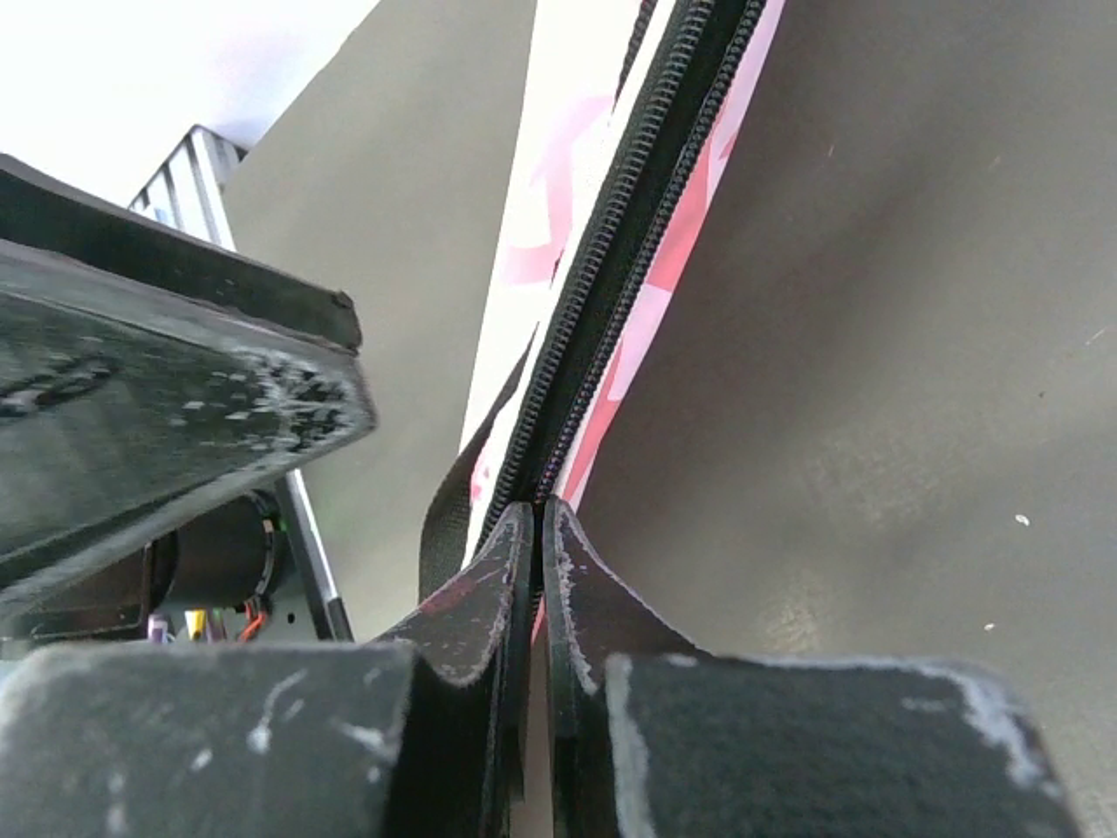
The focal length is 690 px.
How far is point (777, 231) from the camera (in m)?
0.257
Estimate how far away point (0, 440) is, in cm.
8.9
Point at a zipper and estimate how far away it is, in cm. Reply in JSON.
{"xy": [695, 61], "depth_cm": 12.3}
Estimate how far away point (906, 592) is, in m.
0.221
